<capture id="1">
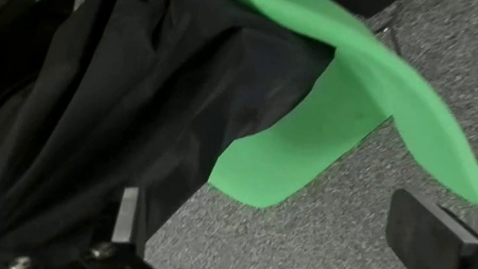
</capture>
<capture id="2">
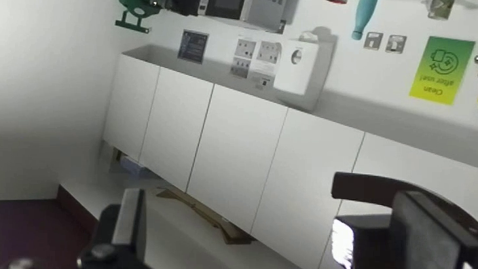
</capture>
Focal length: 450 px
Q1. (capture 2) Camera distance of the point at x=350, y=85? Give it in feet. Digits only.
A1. 8.2

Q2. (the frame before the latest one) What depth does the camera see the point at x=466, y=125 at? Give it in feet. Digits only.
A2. 5.3

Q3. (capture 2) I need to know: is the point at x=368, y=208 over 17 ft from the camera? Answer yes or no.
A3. no

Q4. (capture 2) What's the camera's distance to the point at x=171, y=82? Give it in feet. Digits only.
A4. 10.0

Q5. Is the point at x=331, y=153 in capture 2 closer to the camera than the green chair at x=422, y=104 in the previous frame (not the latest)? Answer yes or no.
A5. no

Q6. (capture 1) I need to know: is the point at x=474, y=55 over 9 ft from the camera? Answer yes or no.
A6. no

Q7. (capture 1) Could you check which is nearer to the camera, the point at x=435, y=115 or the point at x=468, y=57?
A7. point at x=435, y=115

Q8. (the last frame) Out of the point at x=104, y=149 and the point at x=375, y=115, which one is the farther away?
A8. point at x=104, y=149

